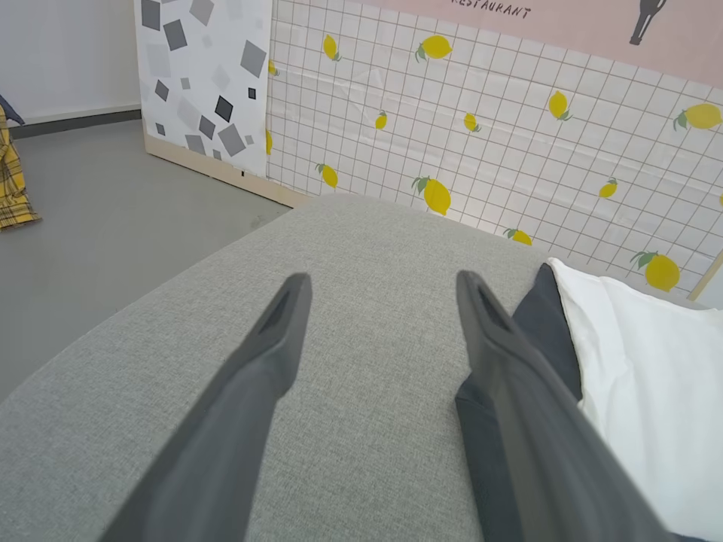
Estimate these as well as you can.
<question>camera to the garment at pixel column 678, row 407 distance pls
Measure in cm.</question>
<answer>27.6 centimeters</answer>
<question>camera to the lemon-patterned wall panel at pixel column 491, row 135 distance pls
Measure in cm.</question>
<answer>89.5 centimeters</answer>
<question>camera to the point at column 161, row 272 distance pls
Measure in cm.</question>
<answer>93.8 centimeters</answer>
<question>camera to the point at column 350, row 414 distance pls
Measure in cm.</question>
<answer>24.5 centimeters</answer>
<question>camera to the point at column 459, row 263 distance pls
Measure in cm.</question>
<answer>41.2 centimeters</answer>
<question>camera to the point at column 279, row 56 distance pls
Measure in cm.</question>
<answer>101.4 centimeters</answer>
